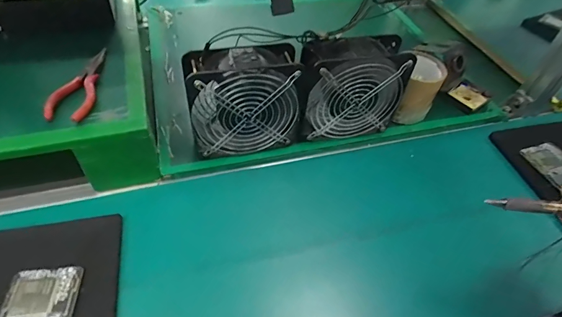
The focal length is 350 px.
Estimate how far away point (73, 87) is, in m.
0.455
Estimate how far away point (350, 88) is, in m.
0.492
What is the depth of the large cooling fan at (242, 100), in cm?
49.2
